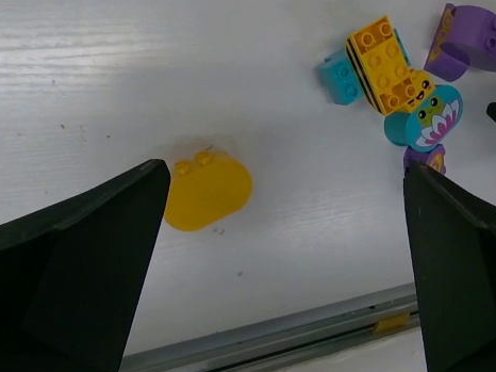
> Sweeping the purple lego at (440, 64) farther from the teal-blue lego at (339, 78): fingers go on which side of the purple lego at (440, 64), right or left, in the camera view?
left
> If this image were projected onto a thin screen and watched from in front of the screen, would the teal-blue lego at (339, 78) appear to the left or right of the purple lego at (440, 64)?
left
